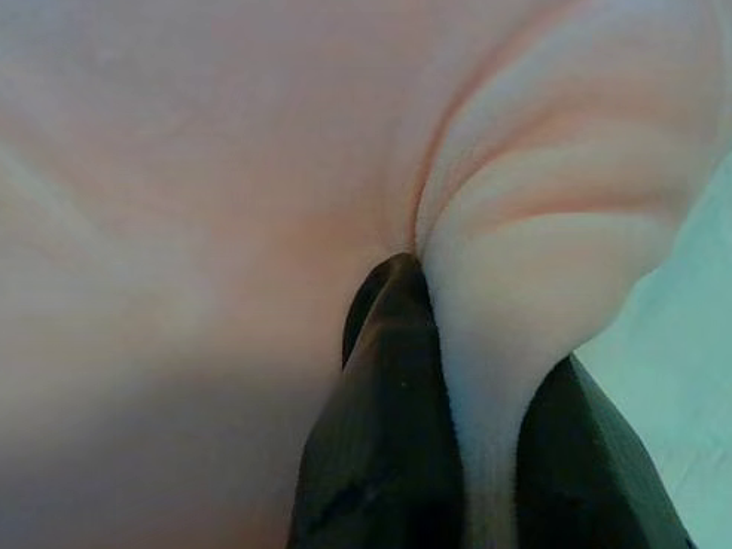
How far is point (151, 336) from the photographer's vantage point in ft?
0.300

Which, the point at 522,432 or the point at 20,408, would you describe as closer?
the point at 522,432

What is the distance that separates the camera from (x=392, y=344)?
66mm

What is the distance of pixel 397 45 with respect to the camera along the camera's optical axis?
8.8 cm

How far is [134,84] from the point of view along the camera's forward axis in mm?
89

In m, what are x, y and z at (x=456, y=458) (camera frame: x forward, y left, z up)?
(0.058, -0.009, -0.018)

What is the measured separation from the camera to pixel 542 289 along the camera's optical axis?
0.222 feet

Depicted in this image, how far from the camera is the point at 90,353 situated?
8.9cm

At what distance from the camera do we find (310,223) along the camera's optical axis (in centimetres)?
9.7

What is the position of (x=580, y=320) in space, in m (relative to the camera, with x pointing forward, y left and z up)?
(0.068, -0.025, -0.005)

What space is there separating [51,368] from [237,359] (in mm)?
25

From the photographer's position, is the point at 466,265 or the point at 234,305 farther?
the point at 234,305

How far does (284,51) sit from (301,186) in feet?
0.067

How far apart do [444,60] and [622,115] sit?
0.026 meters

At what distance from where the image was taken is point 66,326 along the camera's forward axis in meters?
0.089

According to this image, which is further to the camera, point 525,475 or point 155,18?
point 155,18

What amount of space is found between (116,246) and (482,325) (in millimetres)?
58

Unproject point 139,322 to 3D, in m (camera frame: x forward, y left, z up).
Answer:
(0.092, 0.033, -0.007)

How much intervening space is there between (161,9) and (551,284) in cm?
6.6

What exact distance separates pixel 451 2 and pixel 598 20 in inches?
0.83

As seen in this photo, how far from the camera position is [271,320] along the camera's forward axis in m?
0.096
